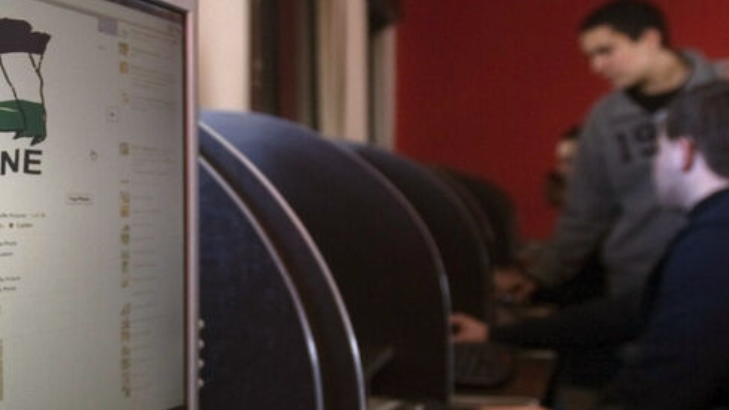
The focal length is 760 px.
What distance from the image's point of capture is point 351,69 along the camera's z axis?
344cm

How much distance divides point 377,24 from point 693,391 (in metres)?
3.21

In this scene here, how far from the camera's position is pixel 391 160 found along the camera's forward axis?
68.1 inches

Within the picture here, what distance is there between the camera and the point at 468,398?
1326mm

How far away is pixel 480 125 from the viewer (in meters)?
4.48

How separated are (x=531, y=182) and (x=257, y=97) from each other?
2.74m

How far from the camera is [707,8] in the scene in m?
4.04

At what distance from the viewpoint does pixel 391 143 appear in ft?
14.5

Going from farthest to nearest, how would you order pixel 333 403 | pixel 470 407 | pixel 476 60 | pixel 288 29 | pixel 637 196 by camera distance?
pixel 476 60
pixel 288 29
pixel 637 196
pixel 470 407
pixel 333 403

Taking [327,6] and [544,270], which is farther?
[327,6]

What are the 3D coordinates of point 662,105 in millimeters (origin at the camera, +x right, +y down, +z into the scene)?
(956, -320, 2371)

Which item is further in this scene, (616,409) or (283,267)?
(616,409)

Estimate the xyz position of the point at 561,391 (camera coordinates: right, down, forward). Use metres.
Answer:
(0.46, 0.43, 1.75)

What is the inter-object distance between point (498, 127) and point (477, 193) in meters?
1.24

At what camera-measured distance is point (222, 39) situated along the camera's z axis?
181cm

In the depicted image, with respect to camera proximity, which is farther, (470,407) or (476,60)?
(476,60)

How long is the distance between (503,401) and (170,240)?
831 millimetres

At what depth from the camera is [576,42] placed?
4.26 m

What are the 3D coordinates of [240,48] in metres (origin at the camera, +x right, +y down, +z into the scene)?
(-0.31, -0.40, 1.92)

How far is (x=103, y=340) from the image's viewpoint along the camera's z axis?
58cm

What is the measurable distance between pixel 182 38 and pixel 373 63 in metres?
3.61

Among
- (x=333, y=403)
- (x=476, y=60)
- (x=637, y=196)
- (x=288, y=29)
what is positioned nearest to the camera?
(x=333, y=403)

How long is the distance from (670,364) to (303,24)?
7.09 feet
